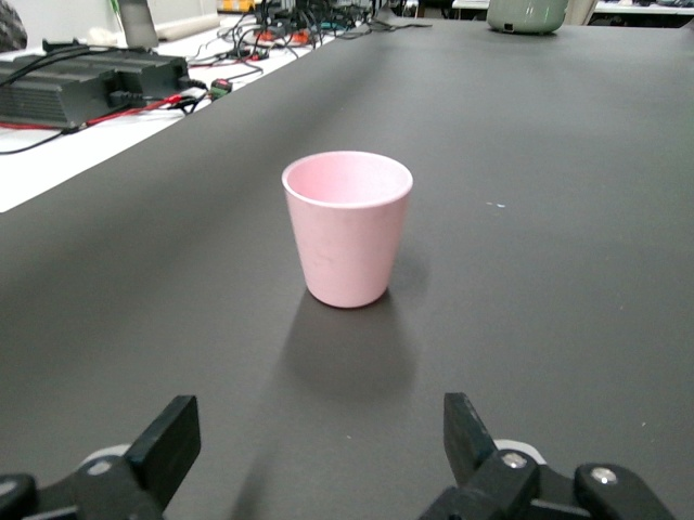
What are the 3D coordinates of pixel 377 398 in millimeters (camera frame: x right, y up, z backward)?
(14, -70, -221)

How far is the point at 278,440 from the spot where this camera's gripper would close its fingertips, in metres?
0.05

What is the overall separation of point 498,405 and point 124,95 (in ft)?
2.17

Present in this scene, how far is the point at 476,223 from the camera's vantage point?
0.37 meters

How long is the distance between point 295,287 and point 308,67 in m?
0.73

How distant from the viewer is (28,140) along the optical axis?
0.55m

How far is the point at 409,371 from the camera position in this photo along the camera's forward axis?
0.24 m

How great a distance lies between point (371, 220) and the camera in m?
0.23

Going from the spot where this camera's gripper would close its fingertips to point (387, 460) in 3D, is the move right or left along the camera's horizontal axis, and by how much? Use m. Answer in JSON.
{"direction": "right", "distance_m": 0.027}

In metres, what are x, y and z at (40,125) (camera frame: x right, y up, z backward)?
(-0.426, 0.192, -0.572)

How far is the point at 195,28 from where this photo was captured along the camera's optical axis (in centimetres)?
132.9

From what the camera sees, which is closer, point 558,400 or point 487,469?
point 487,469

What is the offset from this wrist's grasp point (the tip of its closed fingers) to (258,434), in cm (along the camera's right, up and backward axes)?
(-3.4, -2.0, -3.8)

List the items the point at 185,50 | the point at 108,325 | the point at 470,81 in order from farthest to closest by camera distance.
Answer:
the point at 185,50
the point at 470,81
the point at 108,325

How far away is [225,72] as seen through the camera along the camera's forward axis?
87.4cm

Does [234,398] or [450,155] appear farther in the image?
[450,155]

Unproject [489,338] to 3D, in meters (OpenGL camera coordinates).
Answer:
(0.085, -0.045, -0.256)

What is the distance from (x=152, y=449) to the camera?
0.12m

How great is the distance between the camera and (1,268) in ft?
1.02

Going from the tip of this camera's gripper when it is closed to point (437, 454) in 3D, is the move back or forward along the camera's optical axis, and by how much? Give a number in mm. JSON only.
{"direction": "forward", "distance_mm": 31}

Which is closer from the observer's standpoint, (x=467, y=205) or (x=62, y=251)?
(x=62, y=251)

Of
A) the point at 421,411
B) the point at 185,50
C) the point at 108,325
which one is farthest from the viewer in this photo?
the point at 185,50

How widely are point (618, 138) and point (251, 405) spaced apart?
576mm

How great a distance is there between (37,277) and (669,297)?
1.471 feet

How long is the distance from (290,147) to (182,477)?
1.412ft

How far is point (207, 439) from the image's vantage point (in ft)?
0.66

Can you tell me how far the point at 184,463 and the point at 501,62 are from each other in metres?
1.04
